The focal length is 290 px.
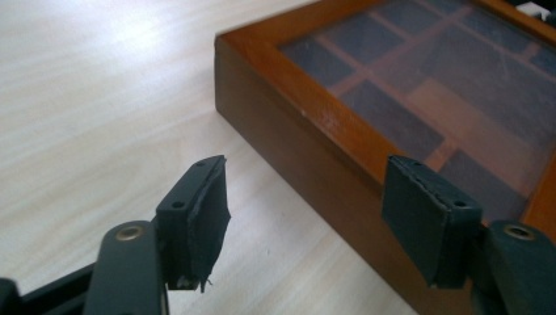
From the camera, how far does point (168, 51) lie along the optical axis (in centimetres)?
23.4

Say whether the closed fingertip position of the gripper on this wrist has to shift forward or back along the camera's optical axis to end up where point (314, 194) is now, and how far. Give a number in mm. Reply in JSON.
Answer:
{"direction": "forward", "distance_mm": 56}

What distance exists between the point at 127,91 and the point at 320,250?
0.17 meters

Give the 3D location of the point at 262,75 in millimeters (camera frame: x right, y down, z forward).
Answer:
(-8, -44, 153)

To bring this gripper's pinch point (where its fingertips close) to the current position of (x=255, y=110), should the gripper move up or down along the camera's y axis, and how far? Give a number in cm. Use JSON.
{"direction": "up", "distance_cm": 3.6}

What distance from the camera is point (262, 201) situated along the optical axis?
0.17 metres

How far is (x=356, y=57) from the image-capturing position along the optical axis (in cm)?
18.7

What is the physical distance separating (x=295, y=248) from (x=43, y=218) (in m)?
0.14

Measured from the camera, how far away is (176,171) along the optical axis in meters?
0.17

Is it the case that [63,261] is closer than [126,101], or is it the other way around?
[63,261]

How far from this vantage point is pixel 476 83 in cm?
19.7

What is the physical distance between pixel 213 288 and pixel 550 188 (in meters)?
0.18

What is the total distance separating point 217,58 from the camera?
17.3 centimetres

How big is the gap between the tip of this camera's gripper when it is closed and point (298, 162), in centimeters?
5.2

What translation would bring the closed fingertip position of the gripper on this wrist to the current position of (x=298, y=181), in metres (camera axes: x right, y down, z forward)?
(0.003, 0.007, 0.061)

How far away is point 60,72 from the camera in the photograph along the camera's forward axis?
0.20 meters

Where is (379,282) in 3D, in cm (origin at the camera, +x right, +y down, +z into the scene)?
(5.7, 7.0, 15.9)

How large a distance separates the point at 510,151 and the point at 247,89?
15.6cm

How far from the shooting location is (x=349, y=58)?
18.4cm

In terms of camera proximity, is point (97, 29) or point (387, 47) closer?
point (387, 47)

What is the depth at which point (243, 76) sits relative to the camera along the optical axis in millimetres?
164

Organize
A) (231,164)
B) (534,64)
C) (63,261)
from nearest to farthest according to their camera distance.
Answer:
1. (63,261)
2. (231,164)
3. (534,64)

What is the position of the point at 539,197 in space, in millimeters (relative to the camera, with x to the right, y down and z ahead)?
(128, 19, 138)

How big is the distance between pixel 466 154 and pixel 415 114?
3.5 cm

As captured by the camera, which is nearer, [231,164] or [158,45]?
[231,164]

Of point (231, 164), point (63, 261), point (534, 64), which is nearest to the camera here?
point (63, 261)

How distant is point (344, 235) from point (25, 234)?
0.550 feet
